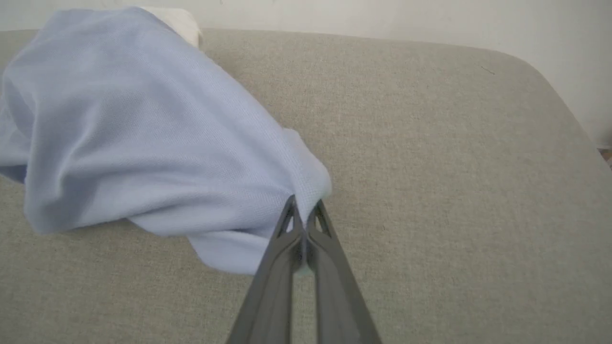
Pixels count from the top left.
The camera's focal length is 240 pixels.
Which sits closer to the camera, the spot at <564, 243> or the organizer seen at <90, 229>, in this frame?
no organizer in this image
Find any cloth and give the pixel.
<144, 144>
